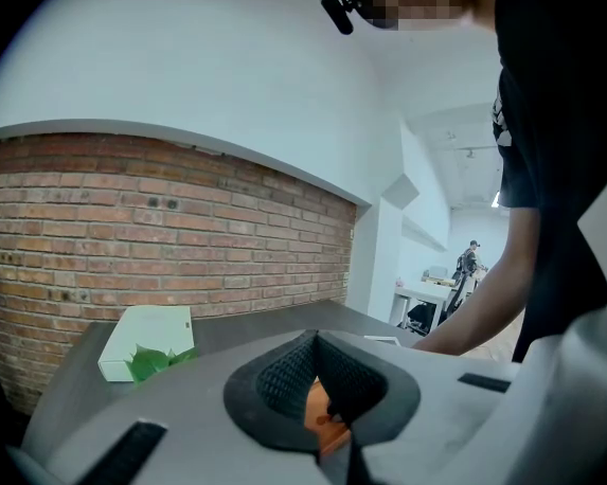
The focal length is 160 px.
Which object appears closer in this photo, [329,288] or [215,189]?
[215,189]

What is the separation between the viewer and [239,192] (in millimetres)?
671

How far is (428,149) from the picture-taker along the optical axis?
219.4 centimetres

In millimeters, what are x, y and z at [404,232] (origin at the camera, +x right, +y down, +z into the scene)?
(1374, -154, 1955)

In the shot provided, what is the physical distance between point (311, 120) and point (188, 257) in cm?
83.5

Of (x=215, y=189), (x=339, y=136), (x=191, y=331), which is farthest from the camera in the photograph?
(x=339, y=136)

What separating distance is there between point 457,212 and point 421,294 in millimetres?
4159

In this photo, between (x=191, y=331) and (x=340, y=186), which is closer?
(x=191, y=331)

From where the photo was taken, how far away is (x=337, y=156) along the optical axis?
0.816 meters

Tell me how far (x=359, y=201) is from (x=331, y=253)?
0.405 meters

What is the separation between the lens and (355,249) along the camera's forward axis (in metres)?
1.141

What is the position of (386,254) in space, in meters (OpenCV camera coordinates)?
(0.612, 0.086, 1.094)

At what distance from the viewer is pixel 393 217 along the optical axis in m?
1.143

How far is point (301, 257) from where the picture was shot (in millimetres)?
889

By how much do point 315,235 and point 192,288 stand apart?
0.678 meters

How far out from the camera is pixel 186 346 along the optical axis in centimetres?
32.7

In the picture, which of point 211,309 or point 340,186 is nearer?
point 211,309

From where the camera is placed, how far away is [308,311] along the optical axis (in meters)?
0.796

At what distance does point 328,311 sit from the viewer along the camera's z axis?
814 millimetres

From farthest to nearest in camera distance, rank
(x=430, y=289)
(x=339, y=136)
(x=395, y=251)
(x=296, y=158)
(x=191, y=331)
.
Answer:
(x=430, y=289) → (x=395, y=251) → (x=339, y=136) → (x=296, y=158) → (x=191, y=331)

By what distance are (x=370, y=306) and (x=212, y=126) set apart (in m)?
1.294

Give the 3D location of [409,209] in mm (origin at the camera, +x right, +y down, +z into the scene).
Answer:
(1137, -378, 1511)

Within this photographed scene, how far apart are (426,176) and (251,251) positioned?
8.993 feet
